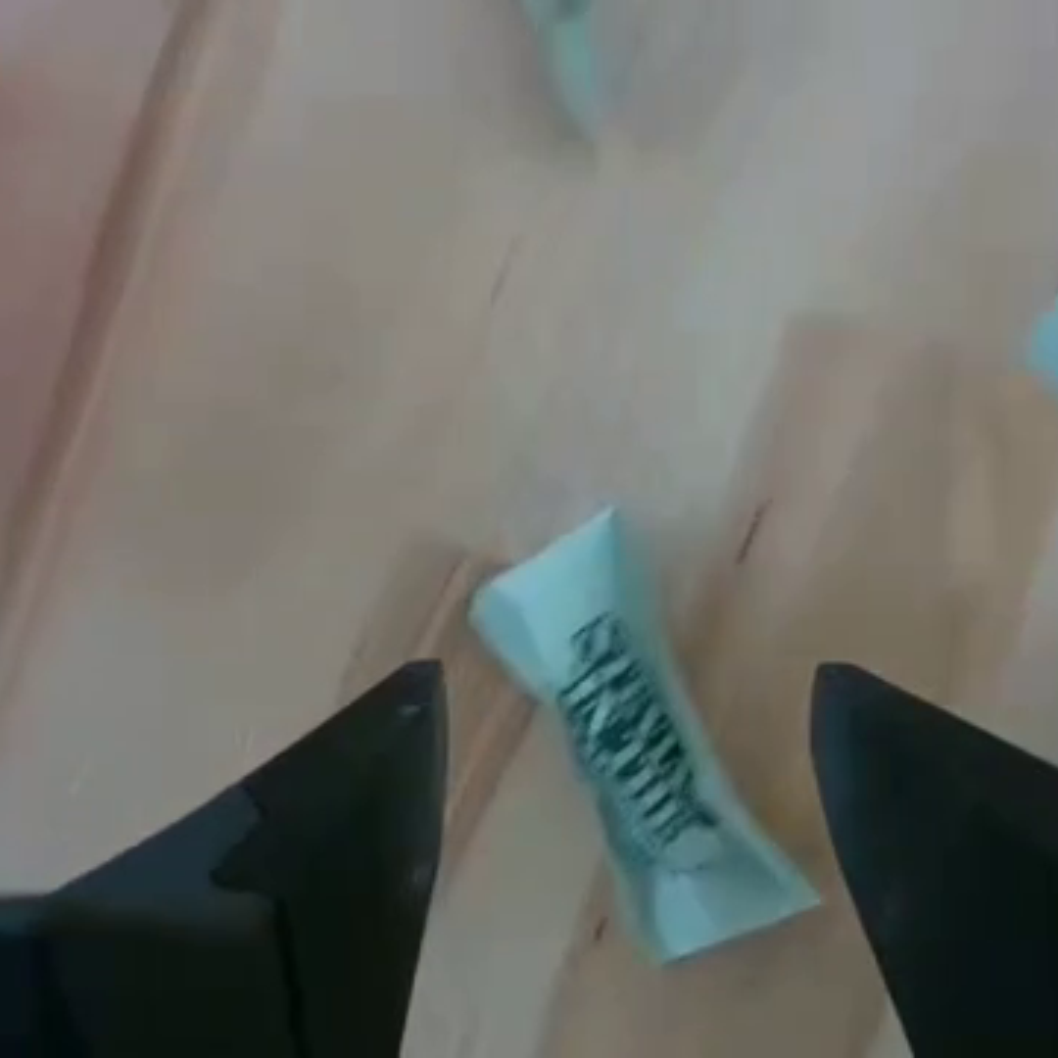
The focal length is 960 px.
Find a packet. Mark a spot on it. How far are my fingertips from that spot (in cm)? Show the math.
Where the fingertips would meet: at (634, 703), depth ≈ 11.0 cm
Packet: at (709, 883), depth ≈ 13.1 cm
Ahead = object depth − fingertip depth = 13.1 − 11.0 = 2.1 cm
Right of the fingertips ≈ 1.2 cm
Down from the fingertips ≈ 2.9 cm
Straight-line distance = √(ahead² + right² + down²) = √(2.1² + 1.2² + 2.9²) = 3.8 cm
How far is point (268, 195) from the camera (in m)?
0.140
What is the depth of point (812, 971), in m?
0.131
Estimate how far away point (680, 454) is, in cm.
13.5
